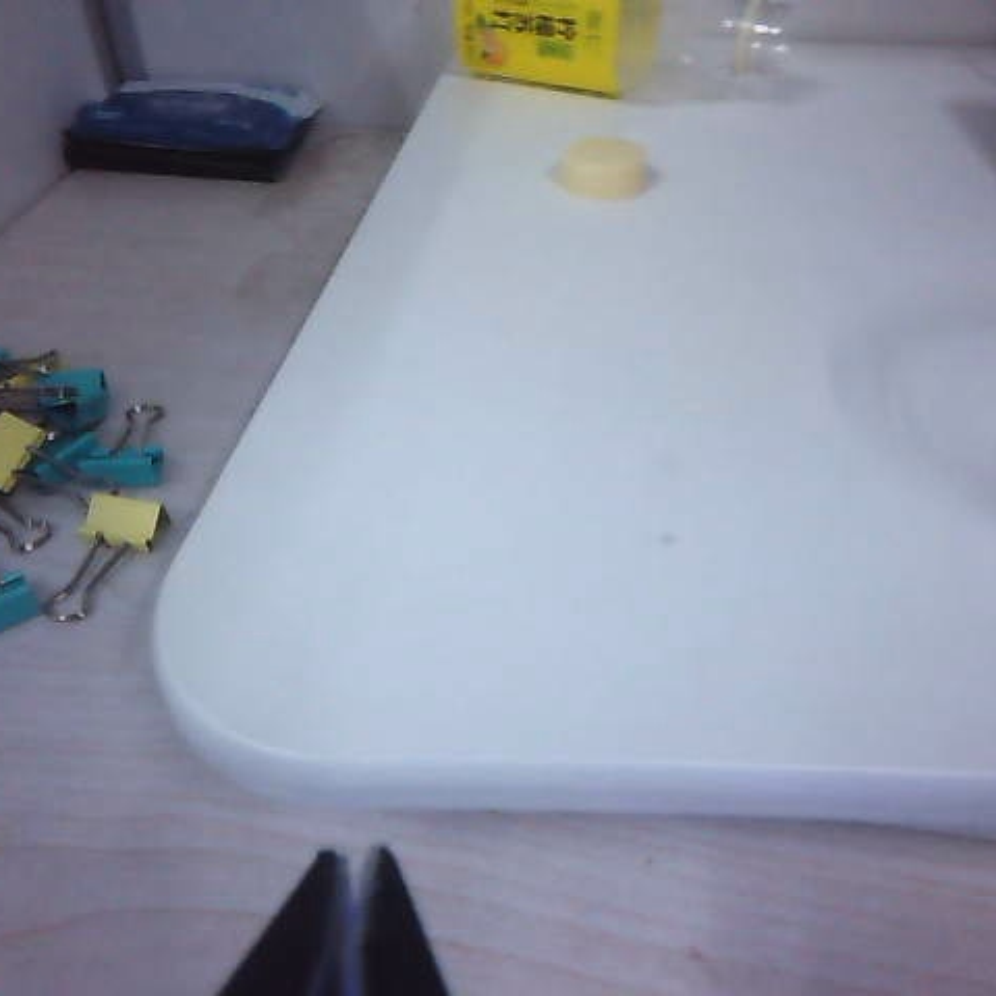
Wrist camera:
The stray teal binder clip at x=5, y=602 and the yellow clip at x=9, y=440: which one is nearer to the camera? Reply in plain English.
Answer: The stray teal binder clip sits closer.
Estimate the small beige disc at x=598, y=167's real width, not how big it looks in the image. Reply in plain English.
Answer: 0.034 m wide.
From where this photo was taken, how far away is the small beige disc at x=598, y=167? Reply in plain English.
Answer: Somewhere near 0.364 m.
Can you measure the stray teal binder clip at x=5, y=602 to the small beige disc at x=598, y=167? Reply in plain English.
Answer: 0.261 m
